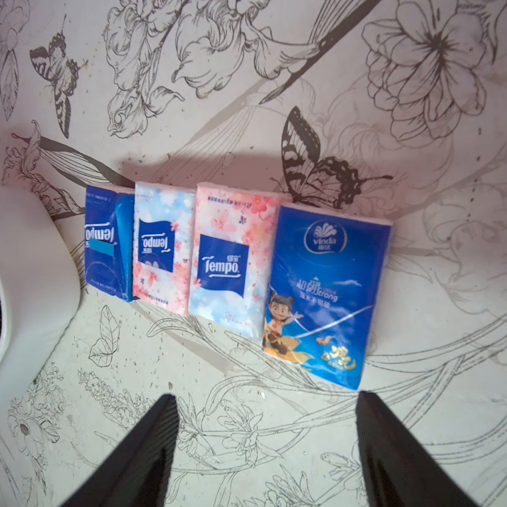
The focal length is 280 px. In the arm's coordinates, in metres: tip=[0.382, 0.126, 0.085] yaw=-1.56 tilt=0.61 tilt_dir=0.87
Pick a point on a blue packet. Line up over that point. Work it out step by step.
Blue packet: pixel (331, 247)
Where the gripper would land: (316, 353)
Error right in the image ≈ 0.008 m
Error up in the image ≈ 0.048 m
Image right, in the arm's axes = (cos(yaw), sin(yaw)) = (cos(-1.56), sin(-1.56)) = (0.011, -1.000)
Image up, in the arm's axes = (-sin(yaw), cos(yaw)) = (1.000, 0.011)
Move = error right × image right + error up × image up = 0.008 × (0.011, -1.000) + 0.048 × (1.000, 0.011) = (0.048, -0.007) m
New position = tip + move = (0.382, 0.126) + (0.048, -0.007) = (0.430, 0.119) m
Distance to move = √(0.048² + (-0.007)²) = 0.049 m
Lined up before moving (within 0.02 m)? 0.049 ≥ 0.02, so no
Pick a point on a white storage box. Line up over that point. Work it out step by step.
White storage box: pixel (22, 241)
Where the gripper would land: (316, 353)
Error right in the image ≈ -0.254 m
Error up in the image ≈ 0.044 m
Image right, in the arm's axes = (cos(yaw), sin(yaw)) = (cos(-1.56), sin(-1.56)) = (0.011, -1.000)
Image up, in the arm's axes = (-sin(yaw), cos(yaw)) = (1.000, 0.011)
Move = error right × image right + error up × image up = -0.254 × (0.011, -1.000) + 0.044 × (1.000, 0.011) = (0.041, 0.254) m
New position = tip + move = (0.382, 0.126) + (0.041, 0.254) = (0.423, 0.380) m
Distance to move = √(0.041² + 0.254²) = 0.257 m
Lined up before moving (within 0.02 m)? 0.257 ≥ 0.02, so no
